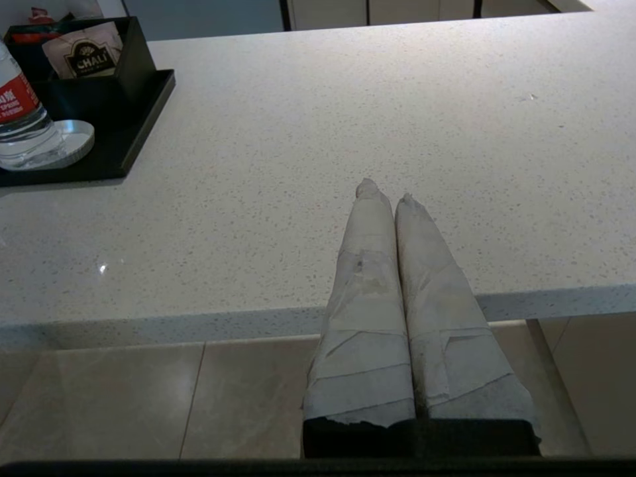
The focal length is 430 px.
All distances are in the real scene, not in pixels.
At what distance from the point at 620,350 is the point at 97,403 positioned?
130.5cm

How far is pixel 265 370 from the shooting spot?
4.009ft

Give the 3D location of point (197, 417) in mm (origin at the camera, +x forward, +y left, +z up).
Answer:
(1153, 316, -474)

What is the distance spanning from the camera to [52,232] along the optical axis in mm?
444

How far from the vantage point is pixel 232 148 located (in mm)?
516

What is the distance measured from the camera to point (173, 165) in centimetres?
50.5

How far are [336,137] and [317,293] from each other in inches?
8.96

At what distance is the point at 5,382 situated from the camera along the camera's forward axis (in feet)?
4.00

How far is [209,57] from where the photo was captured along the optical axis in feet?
2.33

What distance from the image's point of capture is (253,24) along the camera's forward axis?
1770 mm

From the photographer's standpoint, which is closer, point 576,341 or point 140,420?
point 576,341

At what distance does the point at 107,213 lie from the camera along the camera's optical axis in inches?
17.99

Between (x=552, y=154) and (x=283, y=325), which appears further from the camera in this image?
(x=552, y=154)

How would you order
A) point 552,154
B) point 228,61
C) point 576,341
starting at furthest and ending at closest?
point 576,341, point 228,61, point 552,154

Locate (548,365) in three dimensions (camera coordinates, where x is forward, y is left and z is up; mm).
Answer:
(1127, -643, -355)

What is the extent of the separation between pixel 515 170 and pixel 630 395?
679 millimetres

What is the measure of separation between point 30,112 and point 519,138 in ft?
1.76

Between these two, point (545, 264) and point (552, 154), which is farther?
point (552, 154)

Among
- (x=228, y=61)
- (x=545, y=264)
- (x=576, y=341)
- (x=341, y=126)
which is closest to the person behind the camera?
(x=545, y=264)

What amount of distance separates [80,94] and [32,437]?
3.426ft

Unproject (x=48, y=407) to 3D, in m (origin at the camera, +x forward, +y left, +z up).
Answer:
(1.220, 0.733, -0.461)

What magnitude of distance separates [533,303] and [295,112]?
376mm

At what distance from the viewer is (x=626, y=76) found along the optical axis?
0.54 metres
